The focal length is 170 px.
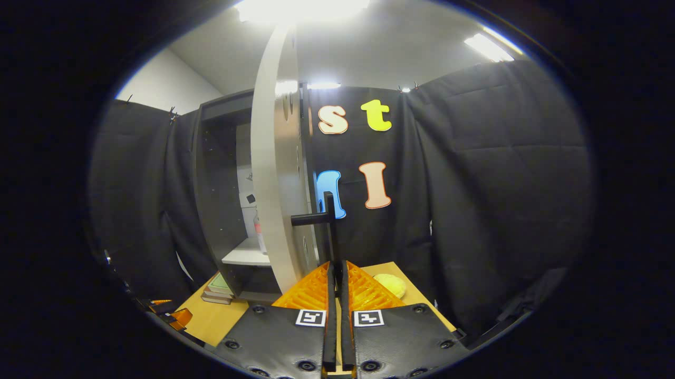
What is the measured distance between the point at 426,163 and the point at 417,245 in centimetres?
57.2

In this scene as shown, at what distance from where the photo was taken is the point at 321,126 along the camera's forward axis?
3.086 ft

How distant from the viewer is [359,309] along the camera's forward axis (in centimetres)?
6.4

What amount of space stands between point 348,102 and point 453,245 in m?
1.186

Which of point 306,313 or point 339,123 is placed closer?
point 306,313

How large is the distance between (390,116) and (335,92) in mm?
428

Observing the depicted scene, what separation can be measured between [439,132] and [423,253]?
2.745 ft

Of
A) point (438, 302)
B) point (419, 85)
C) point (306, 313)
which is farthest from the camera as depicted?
point (419, 85)

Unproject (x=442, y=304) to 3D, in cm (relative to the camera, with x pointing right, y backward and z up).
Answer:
(65.0, -67.8, -78.9)

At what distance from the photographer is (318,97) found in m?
0.951

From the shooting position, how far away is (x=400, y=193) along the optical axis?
980 millimetres

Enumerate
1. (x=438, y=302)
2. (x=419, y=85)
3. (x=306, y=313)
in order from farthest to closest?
1. (x=419, y=85)
2. (x=438, y=302)
3. (x=306, y=313)

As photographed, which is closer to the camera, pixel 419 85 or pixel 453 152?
pixel 453 152

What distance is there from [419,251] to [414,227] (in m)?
0.186

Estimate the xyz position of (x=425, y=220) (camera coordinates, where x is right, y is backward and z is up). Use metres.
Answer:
(0.523, -0.912, -0.182)

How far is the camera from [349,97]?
995mm

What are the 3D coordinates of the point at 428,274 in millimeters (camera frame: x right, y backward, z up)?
(571, -841, -580)

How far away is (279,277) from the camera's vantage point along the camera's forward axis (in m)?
0.094

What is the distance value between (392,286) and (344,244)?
43.6 centimetres

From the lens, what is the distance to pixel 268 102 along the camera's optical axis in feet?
0.267

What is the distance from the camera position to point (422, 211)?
92.7 cm

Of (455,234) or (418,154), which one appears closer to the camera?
(455,234)

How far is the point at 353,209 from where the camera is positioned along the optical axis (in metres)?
0.954
